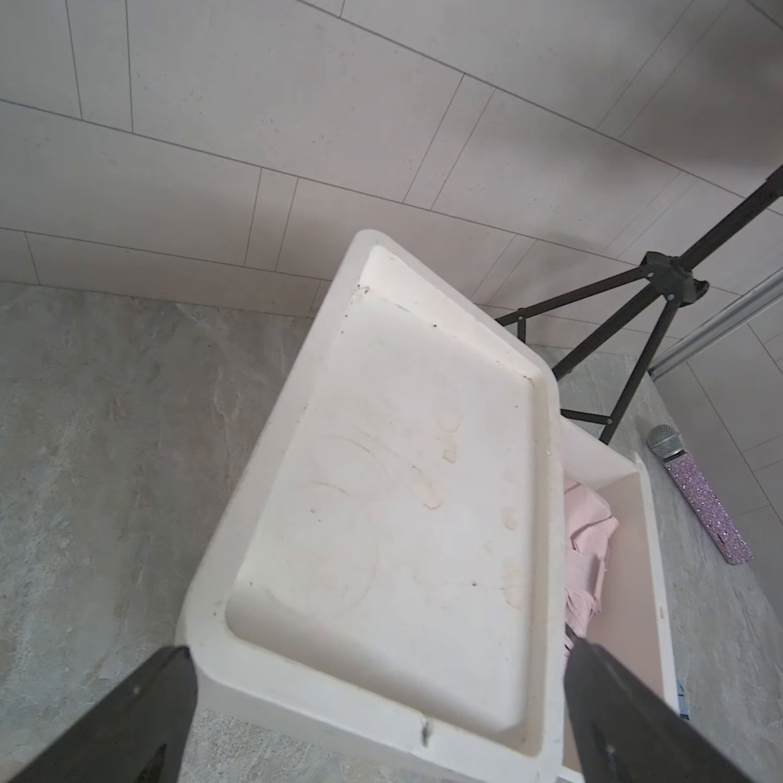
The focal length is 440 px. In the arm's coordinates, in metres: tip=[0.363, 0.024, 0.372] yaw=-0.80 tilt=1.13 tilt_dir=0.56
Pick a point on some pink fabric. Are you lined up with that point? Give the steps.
Pink fabric: at (590, 520)
Spot straight below the gripper: (289, 694)
Offset right in the picture ≈ 0.251 m
Offset up in the picture ≈ 0.125 m
Picture right, in the arm's axes = (cos(yaw), sin(yaw)) = (cos(-0.80), sin(-0.80)) = (0.697, -0.717)
Picture up, in the arm's axes = (-sin(yaw), cos(yaw)) = (0.717, 0.697)
Move = offset right * picture right + offset up * picture up = 0.251 * (0.697, -0.717) + 0.125 * (0.717, 0.697) = (0.265, -0.093) m
Target = tip + move = (0.363, 0.024) + (0.265, -0.093) = (0.628, -0.069) m
Length of the move = sqrt(0.265^2 + (-0.093)^2) = 0.281 m
Lined up (within 0.02 m)? 0.281 >= 0.02, so no
